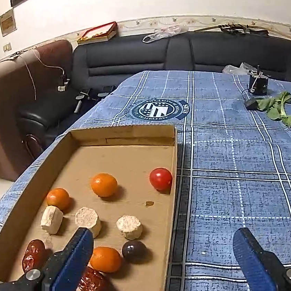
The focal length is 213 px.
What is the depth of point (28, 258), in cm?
18.5
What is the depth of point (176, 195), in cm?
28.8
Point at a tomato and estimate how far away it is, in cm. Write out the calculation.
Position in the image: (161, 178)
Edge pixels: (158, 192), (162, 167)
Size in the image = sqrt((162 - 158)**2 + (192 - 167)**2) = 25 px
Real size ~ 3.3 cm
Depth = focal length * real size / size in the image = 213 * 3.3 / 25 = 28.1 cm
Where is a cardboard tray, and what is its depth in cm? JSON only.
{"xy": [127, 131], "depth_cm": 36.8}
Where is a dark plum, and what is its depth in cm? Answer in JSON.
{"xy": [134, 250], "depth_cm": 20.6}
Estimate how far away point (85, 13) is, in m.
1.39
